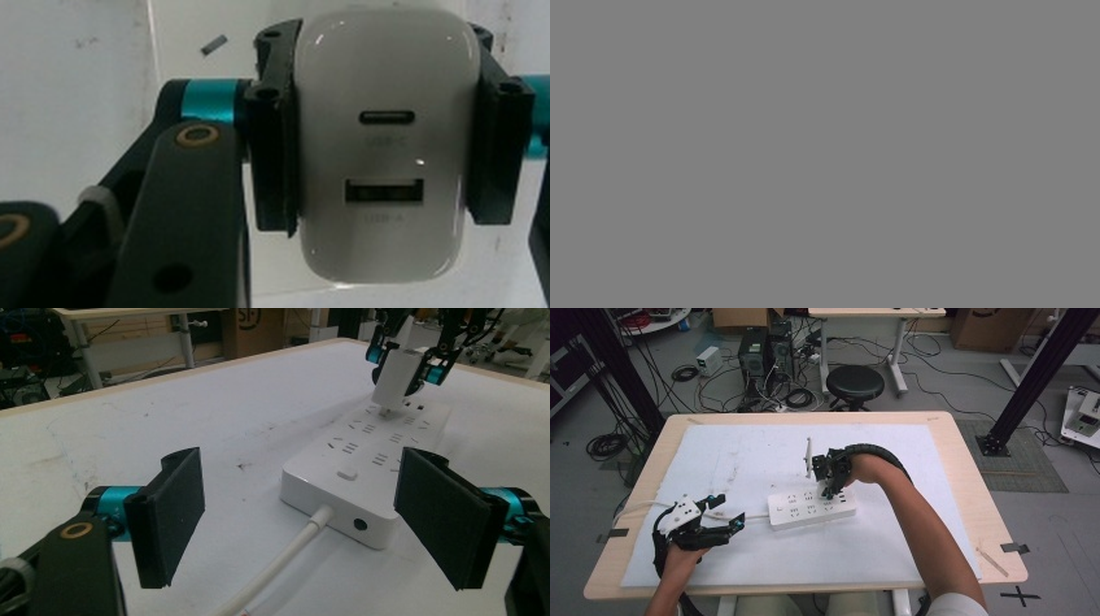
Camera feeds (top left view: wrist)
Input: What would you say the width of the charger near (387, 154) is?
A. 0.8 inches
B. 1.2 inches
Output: B. 1.2 inches
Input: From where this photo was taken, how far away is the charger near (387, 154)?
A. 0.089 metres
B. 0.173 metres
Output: A. 0.089 metres
